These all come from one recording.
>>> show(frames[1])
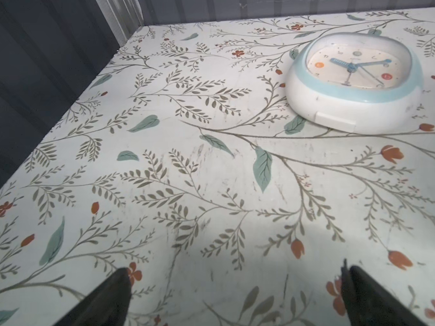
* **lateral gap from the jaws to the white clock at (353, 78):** right 3.9 in
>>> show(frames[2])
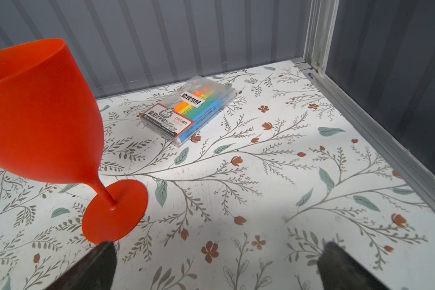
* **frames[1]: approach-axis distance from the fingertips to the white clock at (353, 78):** 4.9 in
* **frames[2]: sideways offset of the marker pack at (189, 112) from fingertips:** left 1.7 in
